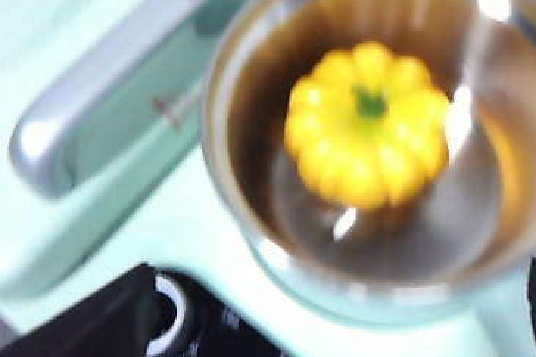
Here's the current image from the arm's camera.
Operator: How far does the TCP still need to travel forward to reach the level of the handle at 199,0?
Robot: The handle at 199,0 is 19.8 cm ahead.
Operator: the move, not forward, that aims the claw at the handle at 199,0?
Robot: Roughly 6.5 cm left and 1.5 cm up.
